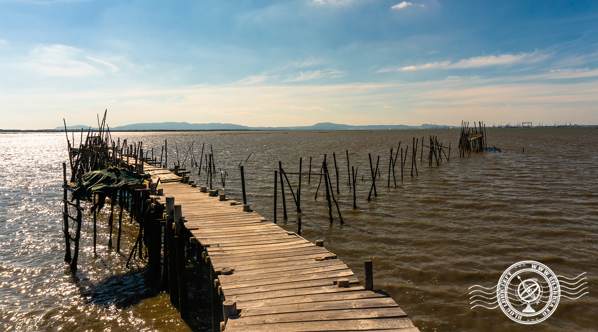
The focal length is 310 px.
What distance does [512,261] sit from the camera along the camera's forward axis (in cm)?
928

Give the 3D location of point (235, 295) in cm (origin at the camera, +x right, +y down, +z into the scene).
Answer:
(-106, 216, 523)

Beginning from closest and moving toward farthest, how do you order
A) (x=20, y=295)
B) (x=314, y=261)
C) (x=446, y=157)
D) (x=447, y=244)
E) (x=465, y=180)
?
(x=314, y=261) → (x=20, y=295) → (x=447, y=244) → (x=465, y=180) → (x=446, y=157)

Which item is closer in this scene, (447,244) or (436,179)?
(447,244)

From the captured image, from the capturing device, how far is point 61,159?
4141 centimetres

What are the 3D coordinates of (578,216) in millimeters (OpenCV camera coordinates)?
(11726, 2116, 13211)

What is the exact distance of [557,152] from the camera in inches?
1587

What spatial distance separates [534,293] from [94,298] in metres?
11.0

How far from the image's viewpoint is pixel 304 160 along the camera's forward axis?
34.1 m

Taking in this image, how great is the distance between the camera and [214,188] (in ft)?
70.3

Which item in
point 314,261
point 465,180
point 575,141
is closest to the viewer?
point 314,261

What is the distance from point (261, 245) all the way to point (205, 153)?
41049mm

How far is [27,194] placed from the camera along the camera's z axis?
62.1 feet

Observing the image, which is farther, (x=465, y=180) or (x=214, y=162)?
(x=214, y=162)

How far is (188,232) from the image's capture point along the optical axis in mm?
9023

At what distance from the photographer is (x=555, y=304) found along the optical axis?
7359mm

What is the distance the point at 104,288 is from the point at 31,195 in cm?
1495

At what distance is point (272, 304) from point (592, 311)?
7.23 metres

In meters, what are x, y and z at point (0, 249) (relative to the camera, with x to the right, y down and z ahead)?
(-10.02, 2.79, 10.55)

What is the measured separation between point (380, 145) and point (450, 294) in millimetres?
56097

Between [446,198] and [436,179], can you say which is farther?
[436,179]

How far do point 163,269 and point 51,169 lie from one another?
30327 millimetres

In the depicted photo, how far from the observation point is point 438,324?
21.7 feet
